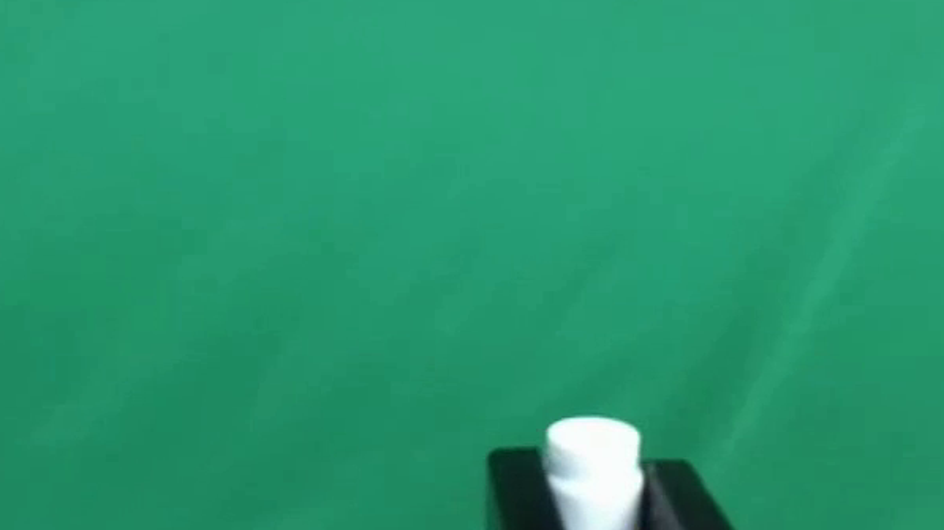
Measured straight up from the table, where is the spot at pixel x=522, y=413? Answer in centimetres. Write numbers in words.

Zero centimetres.

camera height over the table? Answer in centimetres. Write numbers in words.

Twenty-five centimetres.

